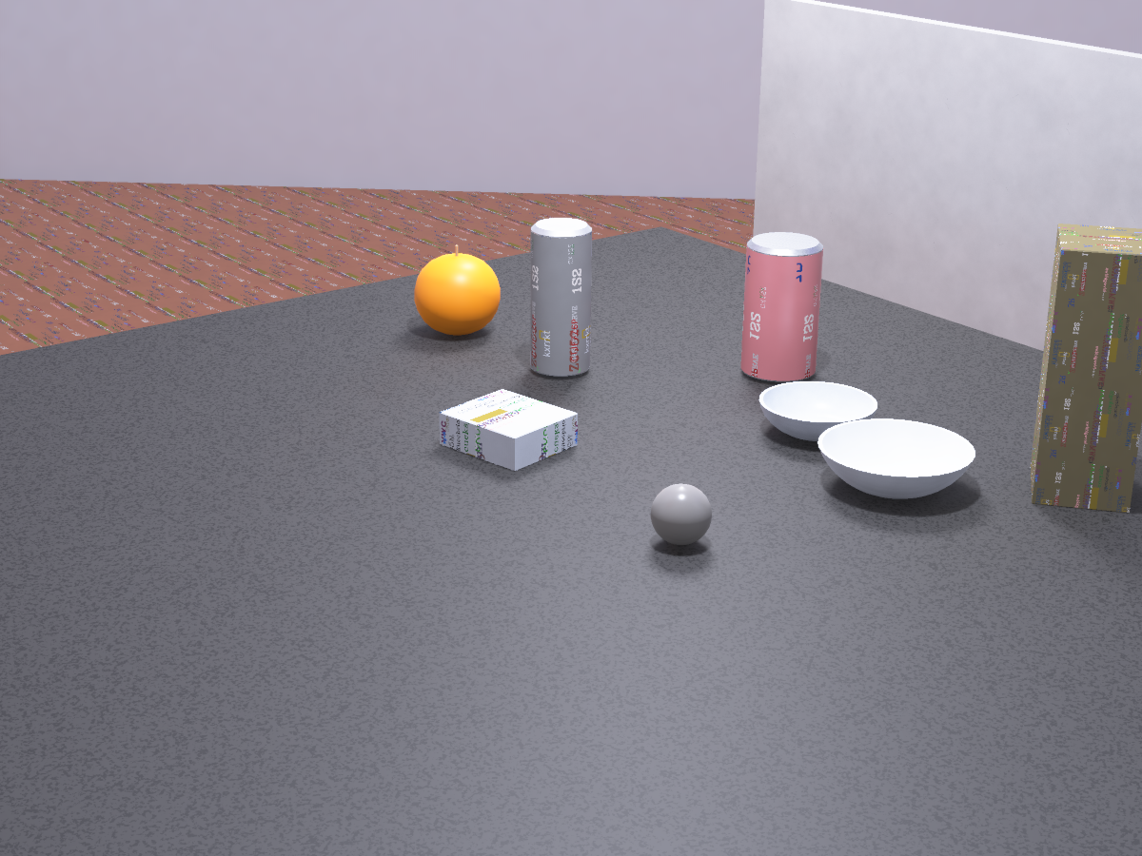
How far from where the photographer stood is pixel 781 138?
2081mm

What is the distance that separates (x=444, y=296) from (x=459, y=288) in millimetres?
15

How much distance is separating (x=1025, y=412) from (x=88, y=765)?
33.70 inches

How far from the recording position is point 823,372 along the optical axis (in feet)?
5.18

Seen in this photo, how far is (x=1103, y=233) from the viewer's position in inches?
50.33

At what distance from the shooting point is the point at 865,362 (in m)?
1.60

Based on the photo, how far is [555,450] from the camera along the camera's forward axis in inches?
54.60

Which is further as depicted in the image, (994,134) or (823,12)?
(823,12)

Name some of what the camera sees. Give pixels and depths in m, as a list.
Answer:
- bowl (895, 457): 1.371 m
- ball (680, 514): 1.211 m

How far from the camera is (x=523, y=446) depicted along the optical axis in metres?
1.36

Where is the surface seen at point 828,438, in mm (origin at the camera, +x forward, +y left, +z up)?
(1353, -197, -8)

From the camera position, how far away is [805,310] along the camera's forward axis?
1522mm

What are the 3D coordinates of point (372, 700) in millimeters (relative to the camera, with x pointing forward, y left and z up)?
(1032, 116, -159)

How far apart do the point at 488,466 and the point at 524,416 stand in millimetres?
53

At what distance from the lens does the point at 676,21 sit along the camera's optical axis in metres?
4.93

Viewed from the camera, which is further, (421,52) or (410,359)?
(421,52)

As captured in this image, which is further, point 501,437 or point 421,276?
point 421,276

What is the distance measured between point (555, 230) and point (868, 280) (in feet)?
2.04
